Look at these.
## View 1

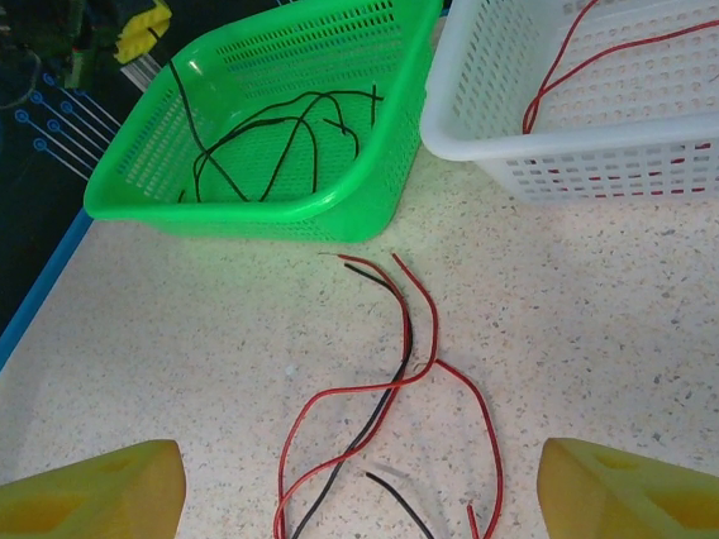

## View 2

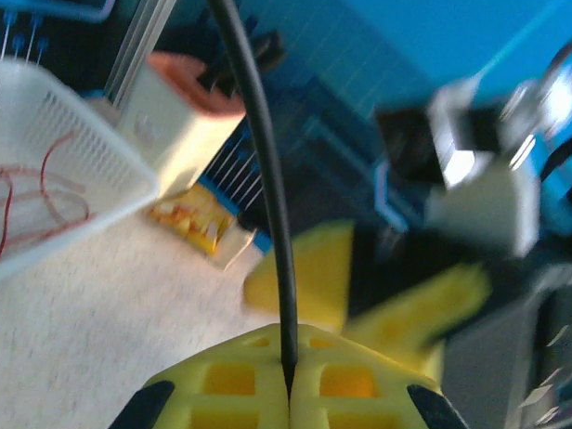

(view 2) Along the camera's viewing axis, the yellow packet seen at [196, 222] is fifty-six centimetres out.
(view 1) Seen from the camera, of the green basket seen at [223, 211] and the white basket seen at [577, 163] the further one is the green basket.
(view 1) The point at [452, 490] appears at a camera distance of twenty-nine centimetres.
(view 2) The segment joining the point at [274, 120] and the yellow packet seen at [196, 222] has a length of twenty-four centimetres.
